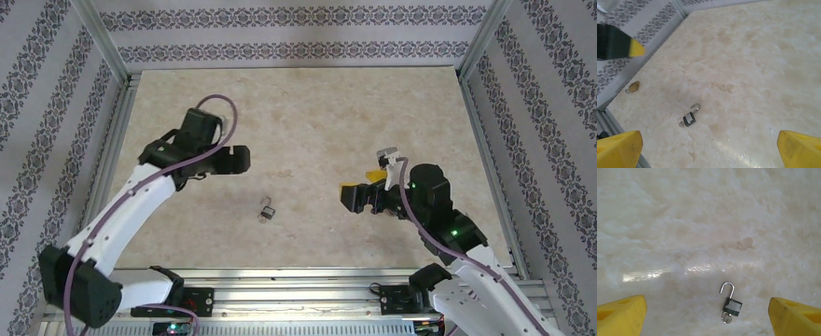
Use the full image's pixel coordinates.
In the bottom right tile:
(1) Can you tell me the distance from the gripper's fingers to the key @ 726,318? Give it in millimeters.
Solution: Approximately 209 mm.
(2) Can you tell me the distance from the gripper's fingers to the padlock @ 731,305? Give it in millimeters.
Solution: Approximately 196 mm.
